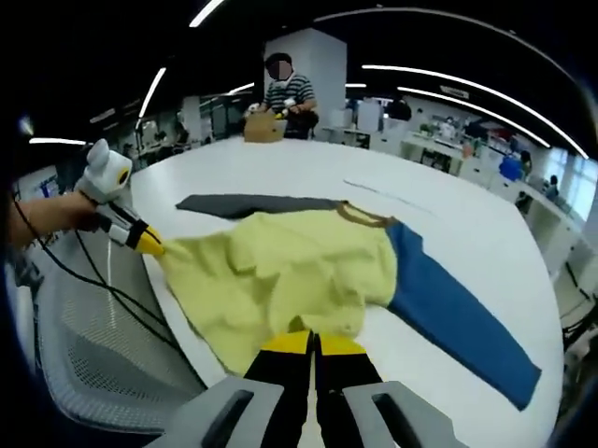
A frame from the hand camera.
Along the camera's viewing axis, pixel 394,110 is 351.2 cm out.
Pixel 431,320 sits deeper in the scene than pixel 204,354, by 3.2 cm.
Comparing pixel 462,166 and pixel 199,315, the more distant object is pixel 462,166.
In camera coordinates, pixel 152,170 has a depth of 99.1 cm.
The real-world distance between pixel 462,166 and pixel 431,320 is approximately 225.7 cm.
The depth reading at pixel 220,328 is 20.2 cm.
